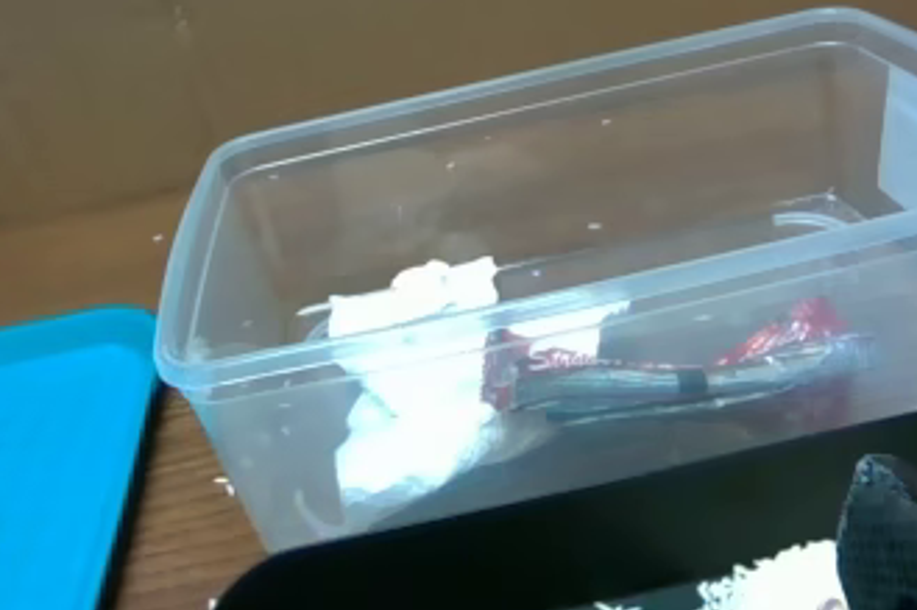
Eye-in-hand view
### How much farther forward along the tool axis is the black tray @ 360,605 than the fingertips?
approx. 12.6 centimeters

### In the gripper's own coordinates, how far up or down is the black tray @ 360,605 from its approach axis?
down: 16.7 centimeters

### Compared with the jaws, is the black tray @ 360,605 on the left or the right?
left

